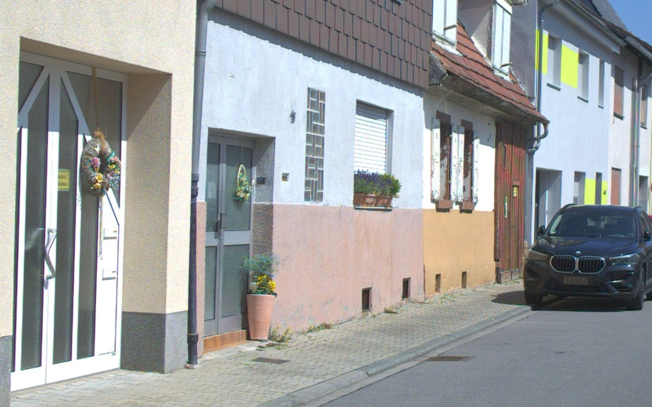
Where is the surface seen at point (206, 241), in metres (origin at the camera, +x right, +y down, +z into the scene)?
(-1.05, 0.33, 13.39)

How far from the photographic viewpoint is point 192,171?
1286 cm

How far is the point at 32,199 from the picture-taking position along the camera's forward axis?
11005 millimetres

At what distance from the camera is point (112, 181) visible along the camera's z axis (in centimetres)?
1196

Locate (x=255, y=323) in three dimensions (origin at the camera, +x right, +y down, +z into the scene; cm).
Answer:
(-72, 122, 1558)

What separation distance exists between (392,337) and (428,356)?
4.51ft

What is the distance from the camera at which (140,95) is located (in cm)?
1269

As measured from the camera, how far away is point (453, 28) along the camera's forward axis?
24810mm

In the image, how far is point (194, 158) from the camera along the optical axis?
12.9m

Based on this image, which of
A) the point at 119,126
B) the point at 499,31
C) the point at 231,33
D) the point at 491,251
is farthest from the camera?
the point at 499,31

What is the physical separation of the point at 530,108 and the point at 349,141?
34.1ft

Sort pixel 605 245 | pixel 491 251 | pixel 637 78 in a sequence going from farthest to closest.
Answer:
pixel 637 78, pixel 491 251, pixel 605 245

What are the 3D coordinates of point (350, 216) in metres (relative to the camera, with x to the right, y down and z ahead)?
(0.29, 0.16, 17.98)

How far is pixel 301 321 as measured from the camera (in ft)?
53.0

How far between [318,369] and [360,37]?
551 centimetres

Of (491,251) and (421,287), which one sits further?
(491,251)

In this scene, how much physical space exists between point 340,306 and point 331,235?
0.88 meters

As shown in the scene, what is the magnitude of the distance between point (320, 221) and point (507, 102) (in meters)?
10.8

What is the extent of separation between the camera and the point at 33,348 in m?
11.1

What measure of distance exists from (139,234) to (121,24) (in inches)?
80.4

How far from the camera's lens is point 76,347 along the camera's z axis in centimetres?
1185

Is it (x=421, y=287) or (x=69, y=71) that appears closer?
(x=69, y=71)

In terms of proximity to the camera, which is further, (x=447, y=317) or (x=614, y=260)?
(x=614, y=260)
